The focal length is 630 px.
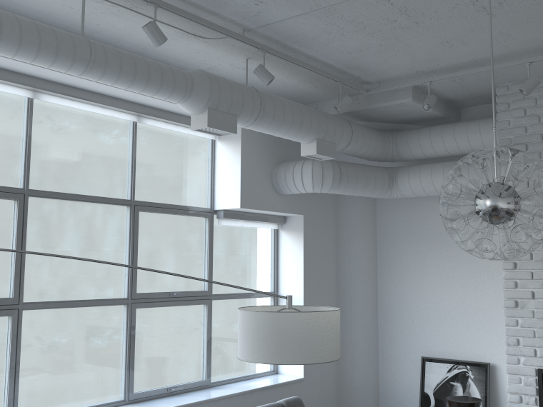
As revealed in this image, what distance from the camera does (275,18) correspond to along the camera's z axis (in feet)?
13.2

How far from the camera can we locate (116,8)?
3.92m

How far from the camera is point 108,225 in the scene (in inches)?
930

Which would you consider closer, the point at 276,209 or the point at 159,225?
the point at 276,209

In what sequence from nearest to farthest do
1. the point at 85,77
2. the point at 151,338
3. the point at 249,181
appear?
1. the point at 85,77
2. the point at 249,181
3. the point at 151,338

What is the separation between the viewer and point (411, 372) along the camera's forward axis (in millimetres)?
6370

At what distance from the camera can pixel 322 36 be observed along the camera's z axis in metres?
4.35

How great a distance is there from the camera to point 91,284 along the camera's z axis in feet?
74.4

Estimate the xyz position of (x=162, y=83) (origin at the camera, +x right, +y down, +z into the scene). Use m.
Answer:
(-0.69, -0.76, 4.02)

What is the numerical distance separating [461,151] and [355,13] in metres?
2.35

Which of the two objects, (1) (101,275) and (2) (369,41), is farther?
(1) (101,275)

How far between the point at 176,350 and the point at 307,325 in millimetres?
23816

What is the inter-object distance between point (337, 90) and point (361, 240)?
5.77 ft

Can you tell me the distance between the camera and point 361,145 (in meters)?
5.82

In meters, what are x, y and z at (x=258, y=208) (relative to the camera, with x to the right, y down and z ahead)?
(-0.11, 0.04, 5.76)

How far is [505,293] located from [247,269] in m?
23.7

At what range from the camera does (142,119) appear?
5.16 m

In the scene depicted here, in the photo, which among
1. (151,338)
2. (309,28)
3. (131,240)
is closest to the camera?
(309,28)

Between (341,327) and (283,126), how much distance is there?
2.59 metres

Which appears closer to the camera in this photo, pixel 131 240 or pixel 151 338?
pixel 131 240

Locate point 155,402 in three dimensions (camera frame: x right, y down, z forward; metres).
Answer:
(-0.90, 1.55, 4.99)

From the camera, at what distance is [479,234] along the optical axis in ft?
10.6

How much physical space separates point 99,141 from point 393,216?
62.8ft
